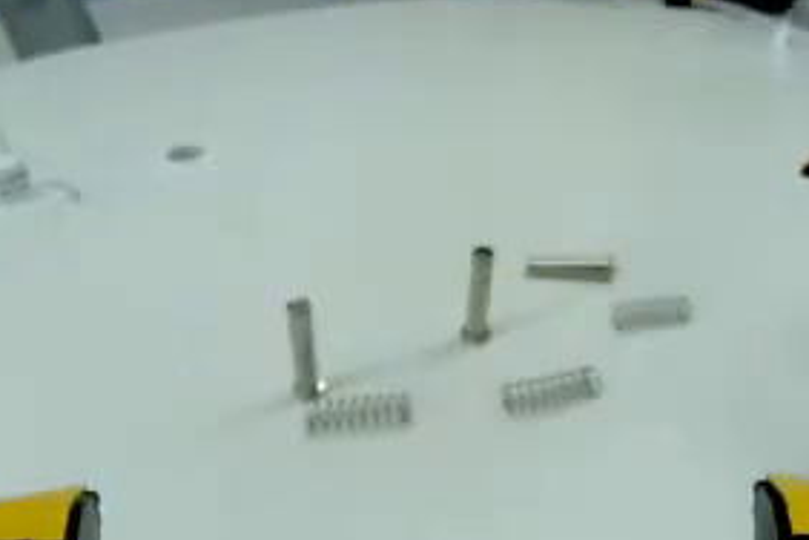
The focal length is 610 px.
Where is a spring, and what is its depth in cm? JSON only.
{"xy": [354, 409], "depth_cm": 29.3}
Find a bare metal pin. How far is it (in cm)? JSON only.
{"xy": [474, 334], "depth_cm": 33.8}
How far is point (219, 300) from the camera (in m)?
0.367
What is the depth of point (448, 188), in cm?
50.4
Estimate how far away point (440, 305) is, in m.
0.370
